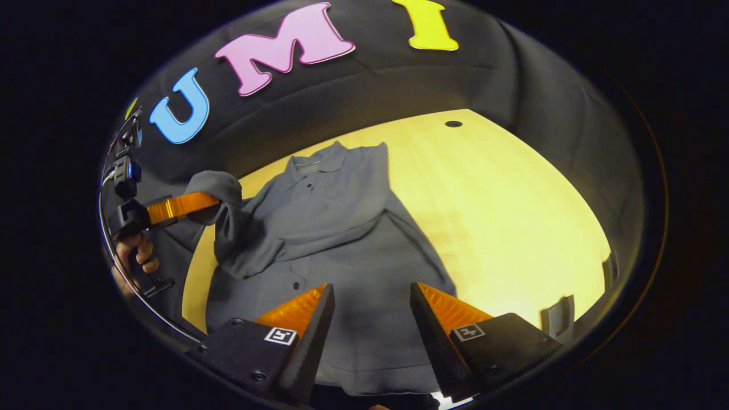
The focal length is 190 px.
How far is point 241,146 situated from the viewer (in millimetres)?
516

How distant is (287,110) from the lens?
17.77 inches

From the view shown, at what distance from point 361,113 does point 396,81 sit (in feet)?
0.557

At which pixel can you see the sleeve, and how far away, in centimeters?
[219,196], 22.0 centimeters

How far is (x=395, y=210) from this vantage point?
0.290 meters

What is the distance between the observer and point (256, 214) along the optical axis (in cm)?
44.4

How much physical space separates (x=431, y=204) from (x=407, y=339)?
236mm

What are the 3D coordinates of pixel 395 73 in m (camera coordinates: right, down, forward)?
(0.088, -0.454, 0.388)

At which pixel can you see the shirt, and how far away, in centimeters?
[352, 267], 25.3 centimeters

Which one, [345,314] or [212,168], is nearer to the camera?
[345,314]

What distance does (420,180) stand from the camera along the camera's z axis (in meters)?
0.343

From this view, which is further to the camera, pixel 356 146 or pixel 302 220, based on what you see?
pixel 356 146

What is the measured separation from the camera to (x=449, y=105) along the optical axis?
0.504m

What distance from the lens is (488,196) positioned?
26.3cm

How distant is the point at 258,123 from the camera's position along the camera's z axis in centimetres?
46.3

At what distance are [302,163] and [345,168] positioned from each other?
0.178 m

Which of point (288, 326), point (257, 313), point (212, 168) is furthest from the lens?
point (212, 168)

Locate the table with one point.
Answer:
[512, 216]

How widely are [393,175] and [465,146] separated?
0.206m

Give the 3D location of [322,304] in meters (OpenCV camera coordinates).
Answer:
(-0.030, 0.075, 0.108)
